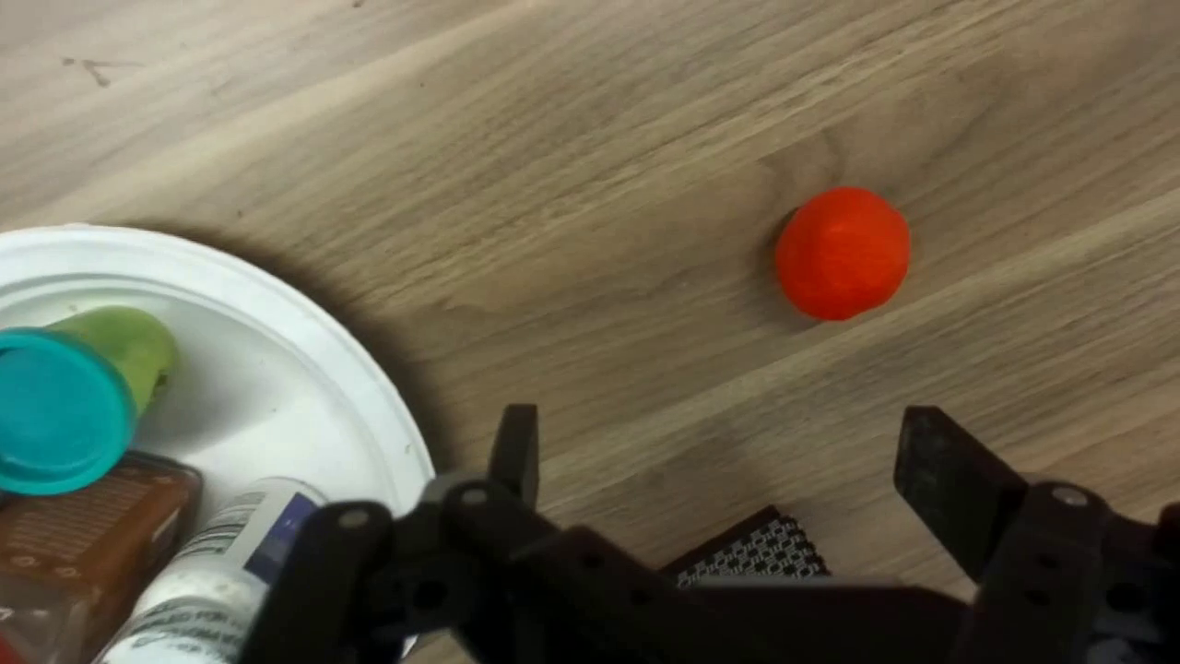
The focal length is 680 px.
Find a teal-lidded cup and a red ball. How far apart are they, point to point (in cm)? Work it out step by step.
Teal-lidded cup: at (88, 365), depth ≈ 19.3 cm
Red ball: at (842, 252), depth ≈ 21.6 cm
Difference in the image plane ≈ 22.6 cm
Depth difference = 21.6 - 19.3 = 2.3 cm
Straight-line distance = √(difference in the image plane² + depth difference²) = √(22.6² + 2.3²) = 22.7 cm
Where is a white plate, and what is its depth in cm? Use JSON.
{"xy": [280, 404], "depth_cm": 25.7}
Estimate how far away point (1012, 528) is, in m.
0.099
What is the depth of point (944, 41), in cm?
23.8
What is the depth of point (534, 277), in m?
0.251
